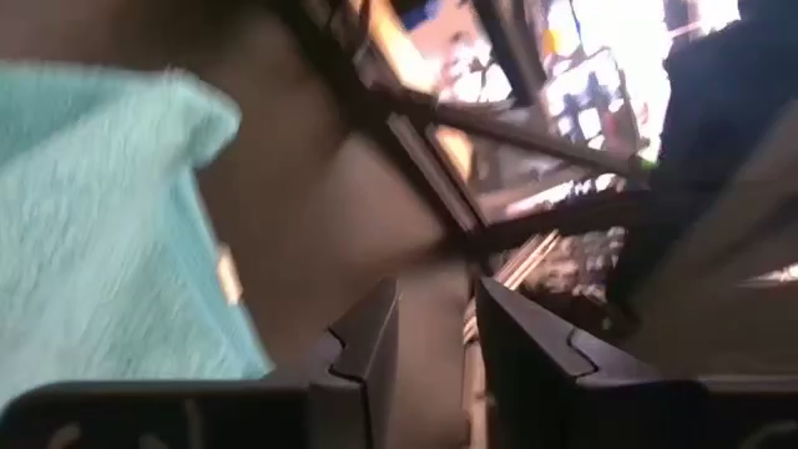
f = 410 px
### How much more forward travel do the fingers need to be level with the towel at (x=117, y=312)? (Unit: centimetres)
Depth-wise, along the approach, the towel at (x=117, y=312) lies in front of the fingers by 2.9 centimetres.

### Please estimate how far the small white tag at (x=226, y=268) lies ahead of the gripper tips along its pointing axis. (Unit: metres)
In the pointing direction, the distance still to close between the jaws and the small white tag at (x=226, y=268) is 0.084 metres.

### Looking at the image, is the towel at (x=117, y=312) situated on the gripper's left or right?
Relative to my fingers, the towel at (x=117, y=312) is on my left.

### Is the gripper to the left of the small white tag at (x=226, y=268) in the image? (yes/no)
No.

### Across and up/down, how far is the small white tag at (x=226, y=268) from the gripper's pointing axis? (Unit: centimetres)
The in-plane displacement from the gripper axis to the small white tag at (x=226, y=268) amounts to 9.8 centimetres left and 3.2 centimetres down.

